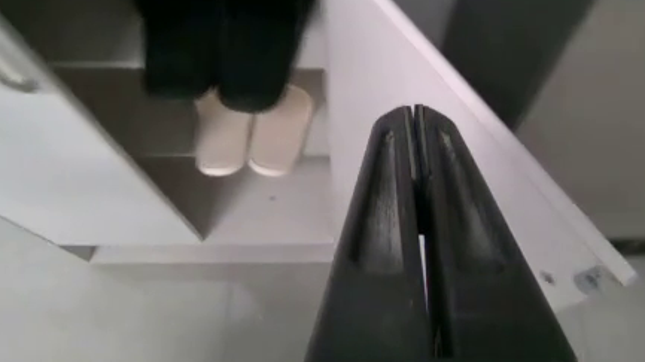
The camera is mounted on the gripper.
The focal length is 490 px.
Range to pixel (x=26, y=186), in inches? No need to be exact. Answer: 31 inches
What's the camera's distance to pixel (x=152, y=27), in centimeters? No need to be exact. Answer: 56 centimeters
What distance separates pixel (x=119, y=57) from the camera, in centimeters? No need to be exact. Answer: 56 centimeters
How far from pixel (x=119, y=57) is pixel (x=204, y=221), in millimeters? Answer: 573 millimeters
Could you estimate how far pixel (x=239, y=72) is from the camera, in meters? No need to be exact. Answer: 0.55 meters
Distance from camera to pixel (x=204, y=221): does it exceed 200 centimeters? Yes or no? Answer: No
